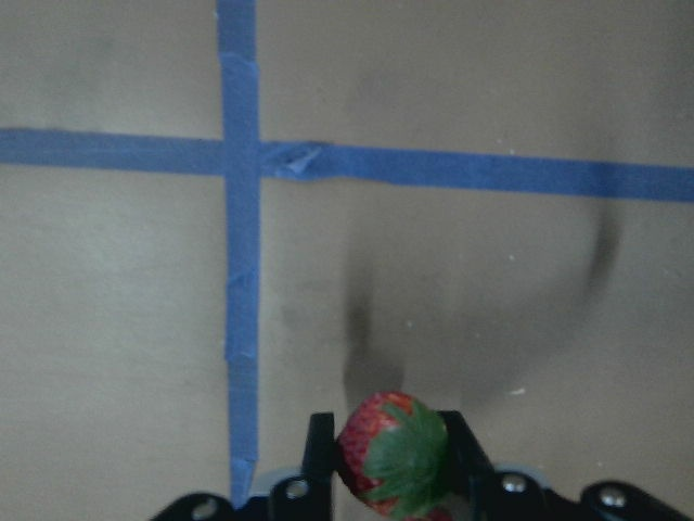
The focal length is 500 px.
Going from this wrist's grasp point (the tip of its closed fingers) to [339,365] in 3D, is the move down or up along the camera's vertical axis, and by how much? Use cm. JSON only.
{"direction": "up", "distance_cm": 2.4}

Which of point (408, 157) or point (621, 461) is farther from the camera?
point (621, 461)

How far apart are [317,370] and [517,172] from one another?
8.7 cm

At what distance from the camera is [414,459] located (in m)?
0.129

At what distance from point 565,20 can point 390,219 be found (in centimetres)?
6.9

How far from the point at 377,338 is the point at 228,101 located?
0.273ft

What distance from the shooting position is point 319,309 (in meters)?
0.157

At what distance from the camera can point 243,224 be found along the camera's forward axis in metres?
0.149

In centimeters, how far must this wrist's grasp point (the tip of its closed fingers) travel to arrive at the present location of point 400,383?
1.9

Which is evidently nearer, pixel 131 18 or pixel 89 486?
pixel 131 18

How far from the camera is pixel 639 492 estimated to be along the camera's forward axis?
4.23 inches

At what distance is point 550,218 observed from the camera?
14.8 cm

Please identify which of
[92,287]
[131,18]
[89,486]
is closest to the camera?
[131,18]

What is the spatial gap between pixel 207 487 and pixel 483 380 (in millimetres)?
104

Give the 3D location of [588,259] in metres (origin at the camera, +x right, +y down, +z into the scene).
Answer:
(0.072, -0.001, 0.152)

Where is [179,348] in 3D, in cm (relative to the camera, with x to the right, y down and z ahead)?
(-5.4, 2.8, 16.2)

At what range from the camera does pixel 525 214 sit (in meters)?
0.148

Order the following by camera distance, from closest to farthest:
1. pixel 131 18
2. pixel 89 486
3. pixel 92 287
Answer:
pixel 131 18 → pixel 92 287 → pixel 89 486

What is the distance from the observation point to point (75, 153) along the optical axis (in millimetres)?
143

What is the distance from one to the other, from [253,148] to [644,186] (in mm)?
113

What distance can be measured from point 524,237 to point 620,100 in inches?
1.76

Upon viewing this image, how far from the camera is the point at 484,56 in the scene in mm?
134

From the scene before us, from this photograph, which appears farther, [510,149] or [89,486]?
[89,486]

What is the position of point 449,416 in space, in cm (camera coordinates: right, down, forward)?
(3.1, 4.7, 15.4)

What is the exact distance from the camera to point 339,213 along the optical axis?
0.148 m

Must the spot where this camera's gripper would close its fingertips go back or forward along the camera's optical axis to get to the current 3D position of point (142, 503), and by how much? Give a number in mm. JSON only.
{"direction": "forward", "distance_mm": 21}

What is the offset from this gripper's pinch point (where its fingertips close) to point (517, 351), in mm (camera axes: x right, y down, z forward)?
(42, -29, 1)
